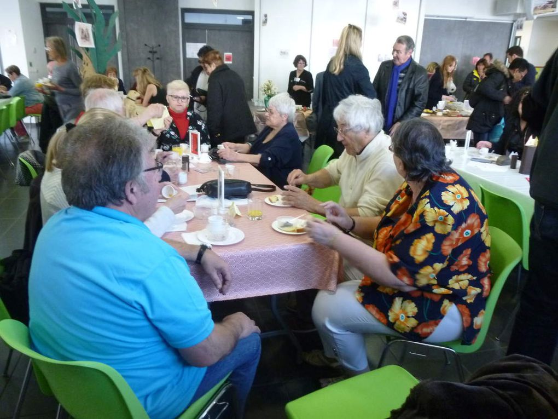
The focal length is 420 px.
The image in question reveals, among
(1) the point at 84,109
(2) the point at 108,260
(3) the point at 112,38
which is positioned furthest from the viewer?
(3) the point at 112,38

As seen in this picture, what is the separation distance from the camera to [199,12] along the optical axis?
851cm

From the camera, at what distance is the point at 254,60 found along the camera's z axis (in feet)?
27.8

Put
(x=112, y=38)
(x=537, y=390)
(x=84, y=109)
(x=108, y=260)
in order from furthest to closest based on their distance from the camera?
(x=112, y=38), (x=84, y=109), (x=108, y=260), (x=537, y=390)

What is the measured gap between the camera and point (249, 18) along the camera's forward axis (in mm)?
8586

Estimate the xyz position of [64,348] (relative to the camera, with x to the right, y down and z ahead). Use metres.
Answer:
(-0.48, 0.31, 0.95)

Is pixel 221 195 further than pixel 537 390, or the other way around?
pixel 221 195

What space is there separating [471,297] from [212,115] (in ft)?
10.1

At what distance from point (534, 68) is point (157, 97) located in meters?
4.39

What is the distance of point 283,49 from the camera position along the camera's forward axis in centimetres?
828

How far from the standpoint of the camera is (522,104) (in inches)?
66.3

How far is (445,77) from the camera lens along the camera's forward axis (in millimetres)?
7461

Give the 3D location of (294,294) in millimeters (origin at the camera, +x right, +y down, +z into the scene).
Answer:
(97, 530, 2639)

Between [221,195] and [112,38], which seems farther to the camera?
[112,38]

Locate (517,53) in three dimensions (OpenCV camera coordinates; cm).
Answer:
(302, -197, 535)

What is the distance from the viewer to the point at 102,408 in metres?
0.90

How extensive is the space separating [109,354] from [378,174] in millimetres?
1428

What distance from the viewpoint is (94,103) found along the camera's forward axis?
2.42 meters

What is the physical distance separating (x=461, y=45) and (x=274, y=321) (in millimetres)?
8742

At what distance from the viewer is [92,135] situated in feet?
3.18

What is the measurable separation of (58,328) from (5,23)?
9638mm

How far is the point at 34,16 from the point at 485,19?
9373mm

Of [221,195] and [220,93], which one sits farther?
[220,93]
